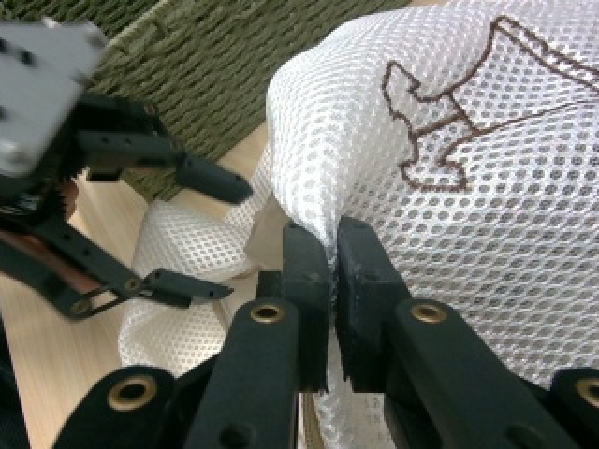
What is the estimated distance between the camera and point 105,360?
0.882ft

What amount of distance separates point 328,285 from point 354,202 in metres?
0.064

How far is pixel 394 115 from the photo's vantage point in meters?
0.158

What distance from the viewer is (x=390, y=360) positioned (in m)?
0.080

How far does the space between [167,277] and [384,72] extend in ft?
0.430

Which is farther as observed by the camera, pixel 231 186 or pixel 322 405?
pixel 231 186

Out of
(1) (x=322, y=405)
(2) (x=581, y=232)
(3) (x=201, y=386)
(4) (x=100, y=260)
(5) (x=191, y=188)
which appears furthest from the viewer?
(5) (x=191, y=188)

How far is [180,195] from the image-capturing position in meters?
0.324

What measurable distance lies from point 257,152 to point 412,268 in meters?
0.203

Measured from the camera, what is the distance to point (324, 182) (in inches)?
4.41

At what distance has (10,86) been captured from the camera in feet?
0.417

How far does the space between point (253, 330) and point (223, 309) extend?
0.172 m

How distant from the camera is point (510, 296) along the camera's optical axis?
0.145 m

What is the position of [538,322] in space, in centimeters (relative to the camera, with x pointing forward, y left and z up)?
(14.6, -8.5, -3.5)

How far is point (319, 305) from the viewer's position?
8.1 cm

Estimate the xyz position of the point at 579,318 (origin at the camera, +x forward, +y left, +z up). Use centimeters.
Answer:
(14.4, -9.8, -3.3)

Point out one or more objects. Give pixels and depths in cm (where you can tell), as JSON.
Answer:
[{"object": "brown stitched emblem", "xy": [463, 113], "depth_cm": 17.1}, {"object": "white mesh bag", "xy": [538, 216]}]
